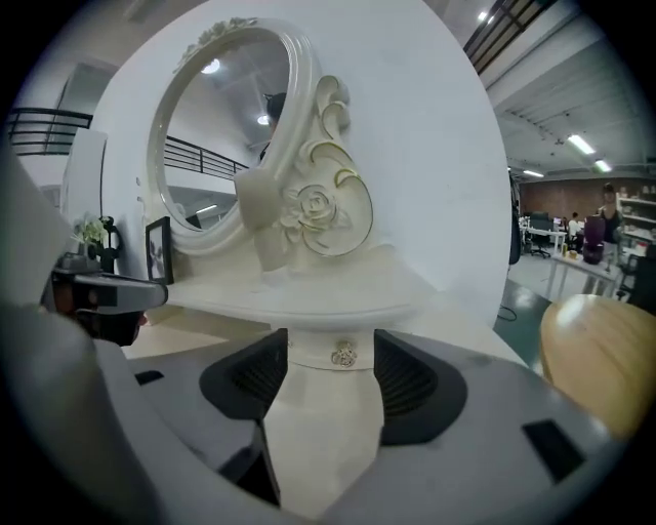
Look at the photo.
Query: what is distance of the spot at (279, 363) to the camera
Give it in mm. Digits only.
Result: 79
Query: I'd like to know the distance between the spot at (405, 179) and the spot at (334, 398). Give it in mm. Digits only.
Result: 323
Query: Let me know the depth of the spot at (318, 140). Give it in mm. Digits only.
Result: 201
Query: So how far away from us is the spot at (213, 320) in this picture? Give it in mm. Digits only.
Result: 267
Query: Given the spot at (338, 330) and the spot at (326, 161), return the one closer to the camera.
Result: spot at (338, 330)
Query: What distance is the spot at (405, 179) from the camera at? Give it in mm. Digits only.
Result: 234
